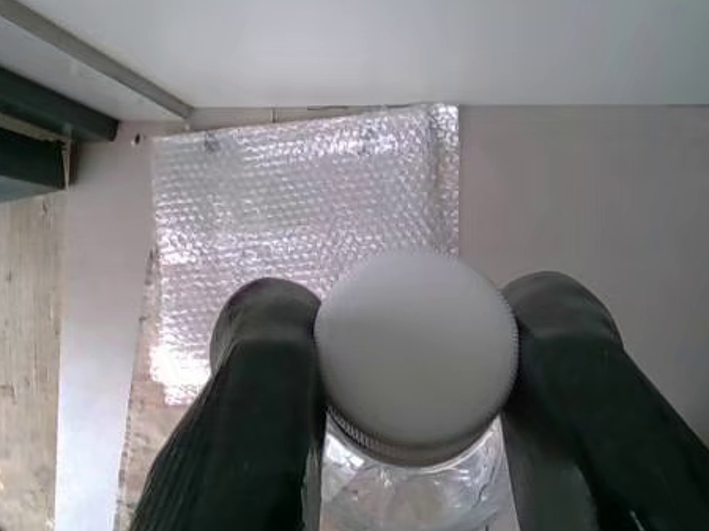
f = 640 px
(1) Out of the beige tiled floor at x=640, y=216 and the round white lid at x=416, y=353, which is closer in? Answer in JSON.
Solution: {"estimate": "round white lid"}
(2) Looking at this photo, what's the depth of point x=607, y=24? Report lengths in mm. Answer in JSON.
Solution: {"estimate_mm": 428}
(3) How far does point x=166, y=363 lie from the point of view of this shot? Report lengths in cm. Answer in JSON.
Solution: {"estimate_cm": 69.7}
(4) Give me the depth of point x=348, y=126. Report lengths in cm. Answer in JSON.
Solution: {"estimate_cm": 64.8}
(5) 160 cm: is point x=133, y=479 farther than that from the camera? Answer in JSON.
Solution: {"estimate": false}
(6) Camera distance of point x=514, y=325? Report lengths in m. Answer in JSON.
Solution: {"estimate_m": 0.083}
